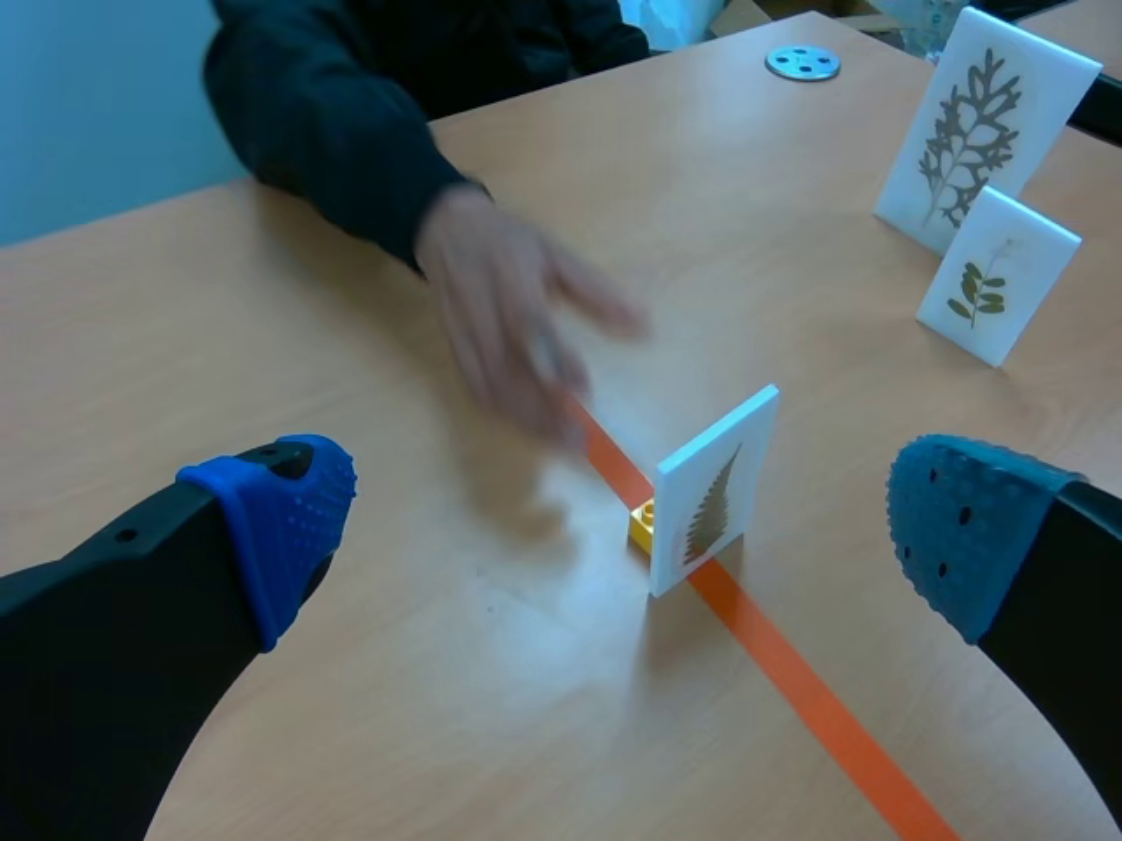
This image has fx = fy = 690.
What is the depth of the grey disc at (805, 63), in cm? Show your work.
Actual span ≈ 6.9 cm
Edges: (766, 63), (838, 63)
Apparent span = 838 - 766 = 72 px
Distance from the camera = focal length × actual span / apparent span = 690 × 6.9 / 72 = 66.1 cm
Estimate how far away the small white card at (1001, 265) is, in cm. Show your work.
Actual span ≈ 8.8 cm
Edges: (956, 342), (1033, 212)
Apparent span = √((1033 - 956)² + (342 - 212)²) = 151 px
Distance from the camera = focal length × actual span / apparent span = 690 × 8.8 / 151 = 40.2 cm
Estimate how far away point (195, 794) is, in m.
0.284
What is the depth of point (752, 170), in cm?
54.8
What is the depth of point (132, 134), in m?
0.895
